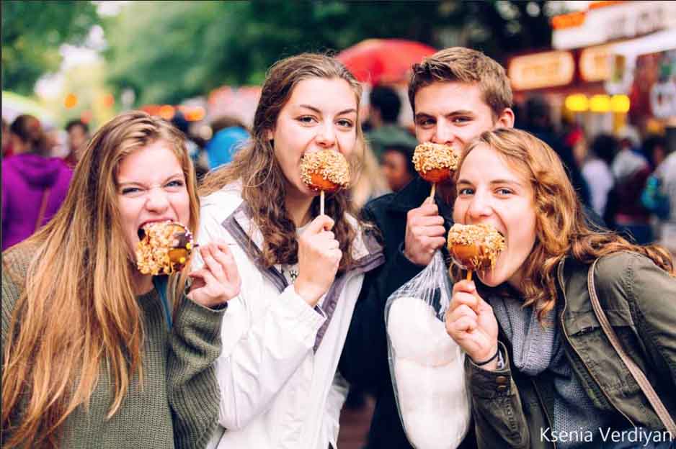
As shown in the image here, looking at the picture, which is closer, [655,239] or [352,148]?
[352,148]

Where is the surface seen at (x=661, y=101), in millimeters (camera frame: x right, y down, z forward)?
(3963, -1512, 9625)

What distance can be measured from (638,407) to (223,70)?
22.1m

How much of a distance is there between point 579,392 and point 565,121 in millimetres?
11280

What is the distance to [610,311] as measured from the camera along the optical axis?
8.72 ft

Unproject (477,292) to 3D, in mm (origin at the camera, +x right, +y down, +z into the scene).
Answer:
(526, 257, 2965)

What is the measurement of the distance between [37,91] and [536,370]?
99.3ft

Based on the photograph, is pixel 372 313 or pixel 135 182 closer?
pixel 135 182

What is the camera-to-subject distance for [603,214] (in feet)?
32.0

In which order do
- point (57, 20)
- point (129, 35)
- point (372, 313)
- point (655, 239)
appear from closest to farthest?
point (372, 313) < point (57, 20) < point (655, 239) < point (129, 35)

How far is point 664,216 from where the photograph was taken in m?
10.7

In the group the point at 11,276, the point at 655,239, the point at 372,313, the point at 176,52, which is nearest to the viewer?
the point at 11,276

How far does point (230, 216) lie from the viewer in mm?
3070

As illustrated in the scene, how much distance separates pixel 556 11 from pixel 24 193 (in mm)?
13491

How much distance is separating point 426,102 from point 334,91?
47 centimetres

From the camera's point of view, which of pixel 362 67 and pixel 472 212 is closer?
pixel 472 212

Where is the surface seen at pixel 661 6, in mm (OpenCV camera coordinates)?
(4202, -2834, 10227)

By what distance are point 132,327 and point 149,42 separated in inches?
1435

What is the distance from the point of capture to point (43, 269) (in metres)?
2.63

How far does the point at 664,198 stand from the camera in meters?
10.4

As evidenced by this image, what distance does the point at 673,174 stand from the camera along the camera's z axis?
396 inches

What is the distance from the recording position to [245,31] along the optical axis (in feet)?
63.4

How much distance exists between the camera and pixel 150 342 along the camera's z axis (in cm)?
273
